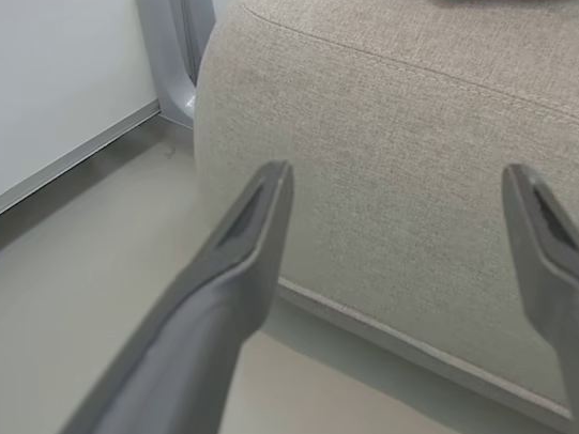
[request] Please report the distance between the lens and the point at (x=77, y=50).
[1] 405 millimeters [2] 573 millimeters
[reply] 2
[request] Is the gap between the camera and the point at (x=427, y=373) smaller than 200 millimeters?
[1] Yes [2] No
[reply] 2
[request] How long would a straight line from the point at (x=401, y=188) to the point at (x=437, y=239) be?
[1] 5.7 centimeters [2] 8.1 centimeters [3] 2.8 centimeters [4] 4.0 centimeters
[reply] 4
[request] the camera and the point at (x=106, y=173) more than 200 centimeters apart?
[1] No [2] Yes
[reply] 1
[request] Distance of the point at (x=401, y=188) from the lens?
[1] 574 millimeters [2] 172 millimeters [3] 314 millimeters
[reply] 3
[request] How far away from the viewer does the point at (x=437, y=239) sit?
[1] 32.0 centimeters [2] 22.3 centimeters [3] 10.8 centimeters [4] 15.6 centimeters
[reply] 1
